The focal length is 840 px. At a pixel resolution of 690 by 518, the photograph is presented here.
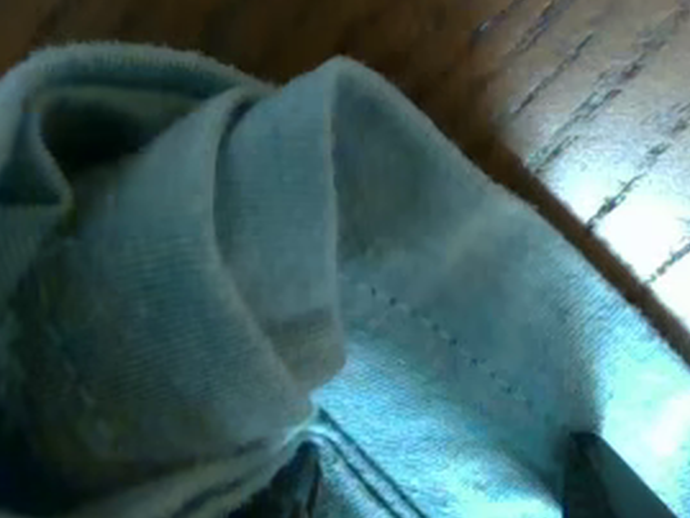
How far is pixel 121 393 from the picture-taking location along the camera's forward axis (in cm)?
7.8

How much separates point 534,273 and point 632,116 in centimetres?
1.9

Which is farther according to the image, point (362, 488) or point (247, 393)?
point (362, 488)

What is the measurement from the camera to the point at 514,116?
0.079 m

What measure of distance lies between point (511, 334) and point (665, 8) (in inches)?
1.43

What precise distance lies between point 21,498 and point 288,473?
0.079 feet

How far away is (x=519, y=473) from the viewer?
9.8 cm

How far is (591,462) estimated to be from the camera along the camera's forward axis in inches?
3.33

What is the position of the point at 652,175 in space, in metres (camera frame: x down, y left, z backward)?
(-0.009, -0.032, -0.082)

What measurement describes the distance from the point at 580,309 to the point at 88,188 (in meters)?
0.050

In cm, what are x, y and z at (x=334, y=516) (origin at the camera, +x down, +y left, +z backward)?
(3.0, 0.1, -10.1)

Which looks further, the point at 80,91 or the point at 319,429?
the point at 319,429

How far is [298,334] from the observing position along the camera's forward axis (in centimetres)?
7.8

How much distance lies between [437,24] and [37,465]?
5.4cm

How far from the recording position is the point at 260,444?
8.2 centimetres

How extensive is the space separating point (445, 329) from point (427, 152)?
0.020m

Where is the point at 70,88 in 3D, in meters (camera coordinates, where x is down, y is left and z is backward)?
(-0.014, 0.023, -0.071)

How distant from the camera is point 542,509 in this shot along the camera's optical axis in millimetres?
101

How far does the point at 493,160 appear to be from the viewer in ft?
0.267

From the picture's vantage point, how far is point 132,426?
79 millimetres

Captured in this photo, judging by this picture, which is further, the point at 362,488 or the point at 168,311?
the point at 362,488
